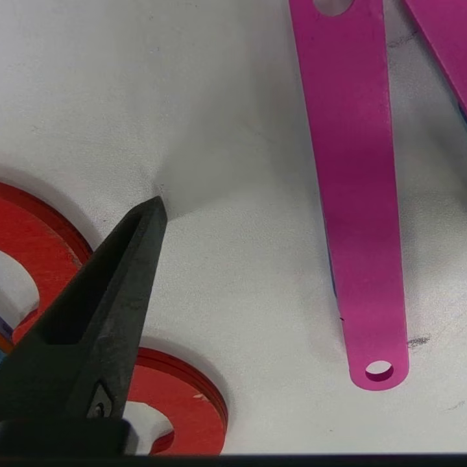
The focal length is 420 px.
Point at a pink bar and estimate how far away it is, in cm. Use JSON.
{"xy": [341, 41], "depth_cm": 9.6}
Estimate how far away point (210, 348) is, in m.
0.15
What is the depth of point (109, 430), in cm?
6.0
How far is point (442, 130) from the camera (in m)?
0.11
